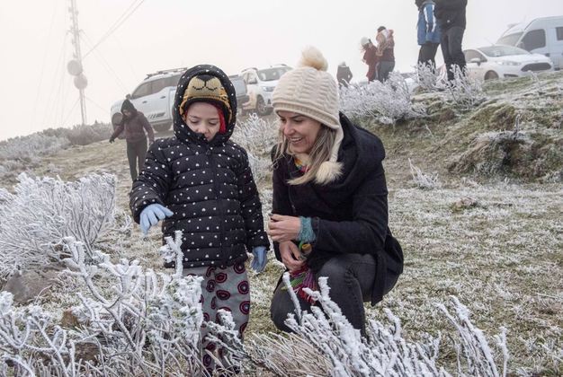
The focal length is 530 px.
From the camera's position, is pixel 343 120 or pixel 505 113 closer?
pixel 343 120

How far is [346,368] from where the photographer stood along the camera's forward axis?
1.59 m

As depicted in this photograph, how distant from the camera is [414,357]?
1659mm

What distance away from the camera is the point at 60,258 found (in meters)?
5.09

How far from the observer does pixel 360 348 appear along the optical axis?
175 centimetres

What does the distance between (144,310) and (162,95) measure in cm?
1583

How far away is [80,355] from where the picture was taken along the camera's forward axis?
2697mm

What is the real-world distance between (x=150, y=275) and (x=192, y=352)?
323 millimetres

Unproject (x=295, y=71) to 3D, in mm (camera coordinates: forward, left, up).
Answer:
(2385, -62, 523)

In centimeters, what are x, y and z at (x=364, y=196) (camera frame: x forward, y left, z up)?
(235, -37, -3)

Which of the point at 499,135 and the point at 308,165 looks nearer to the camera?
the point at 308,165

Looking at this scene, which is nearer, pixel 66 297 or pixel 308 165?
pixel 308 165

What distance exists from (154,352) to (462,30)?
8.43 m

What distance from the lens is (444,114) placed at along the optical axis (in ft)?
28.4

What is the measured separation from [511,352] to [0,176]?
11980 mm

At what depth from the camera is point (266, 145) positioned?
1036 cm

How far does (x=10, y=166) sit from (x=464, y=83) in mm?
10550

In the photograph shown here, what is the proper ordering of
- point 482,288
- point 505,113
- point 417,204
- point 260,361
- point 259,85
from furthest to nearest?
1. point 259,85
2. point 505,113
3. point 417,204
4. point 482,288
5. point 260,361

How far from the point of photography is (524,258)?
404cm

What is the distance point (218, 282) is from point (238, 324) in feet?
0.74

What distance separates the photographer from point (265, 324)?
333cm

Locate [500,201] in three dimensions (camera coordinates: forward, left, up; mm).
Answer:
(5699, -2333, -139)

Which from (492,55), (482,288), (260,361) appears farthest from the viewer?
(492,55)
